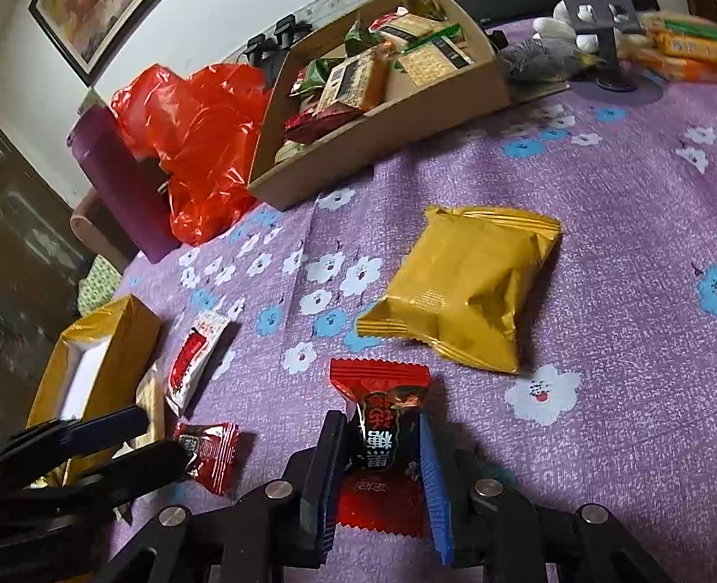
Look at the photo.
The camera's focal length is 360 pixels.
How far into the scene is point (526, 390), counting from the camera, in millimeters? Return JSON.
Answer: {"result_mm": 112}
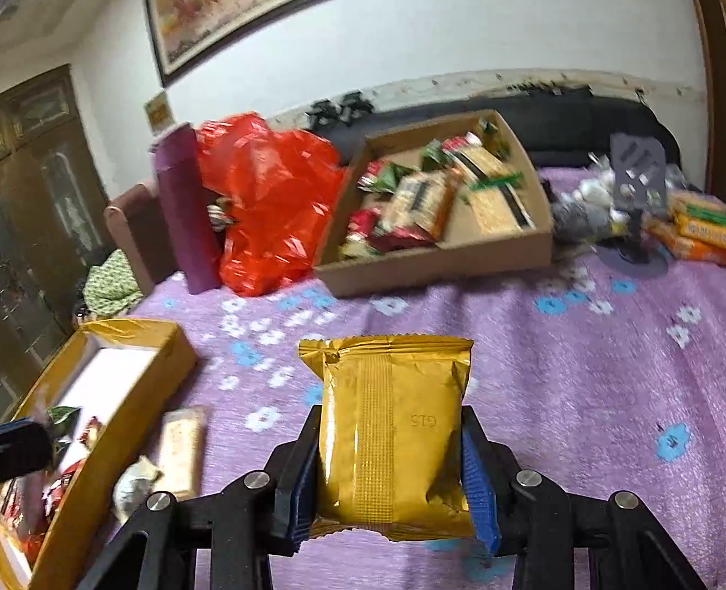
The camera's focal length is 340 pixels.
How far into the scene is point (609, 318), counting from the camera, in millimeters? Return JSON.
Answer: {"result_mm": 206}
